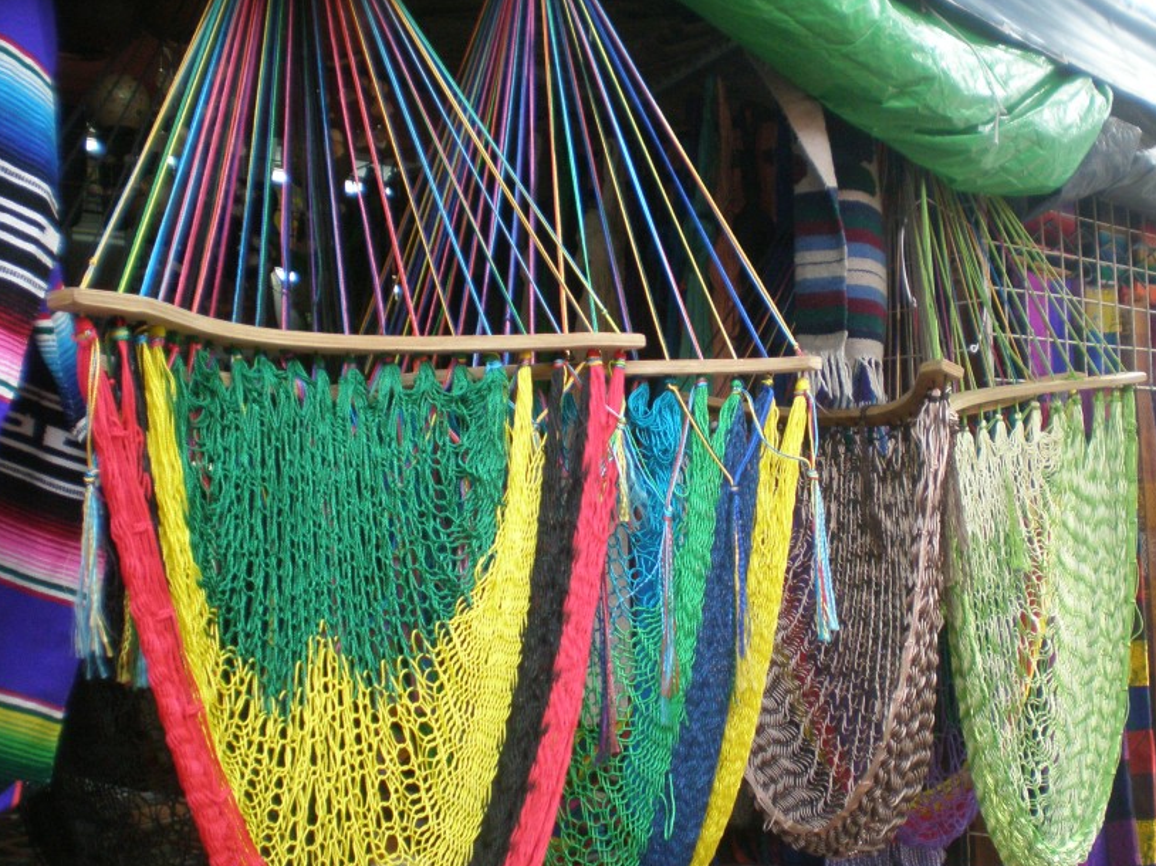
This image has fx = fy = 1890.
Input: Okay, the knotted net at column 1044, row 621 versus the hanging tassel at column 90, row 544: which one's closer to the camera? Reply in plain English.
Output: Between the knotted net at column 1044, row 621 and the hanging tassel at column 90, row 544, the one that comes first in depth is the hanging tassel.
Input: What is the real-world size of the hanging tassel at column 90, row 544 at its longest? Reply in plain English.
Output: The maximum extent of the hanging tassel at column 90, row 544 is roughly 0.52 meters.
